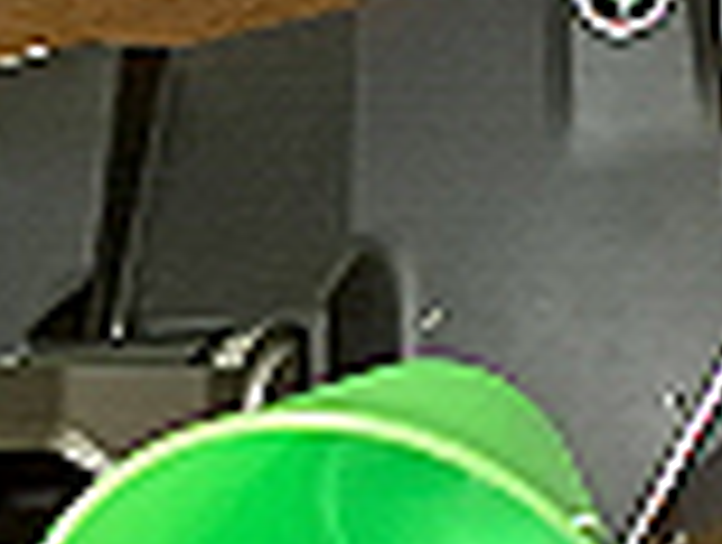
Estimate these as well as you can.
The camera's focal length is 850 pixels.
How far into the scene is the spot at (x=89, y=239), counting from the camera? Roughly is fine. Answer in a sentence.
The depth is 60 centimetres.
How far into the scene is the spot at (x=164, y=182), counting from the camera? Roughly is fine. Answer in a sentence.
The depth is 64 centimetres.
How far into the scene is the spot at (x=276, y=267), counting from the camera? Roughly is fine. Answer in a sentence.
The depth is 56 centimetres.
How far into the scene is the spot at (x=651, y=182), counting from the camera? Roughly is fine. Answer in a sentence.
The depth is 44 centimetres.
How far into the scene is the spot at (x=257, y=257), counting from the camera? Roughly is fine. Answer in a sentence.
The depth is 57 centimetres.
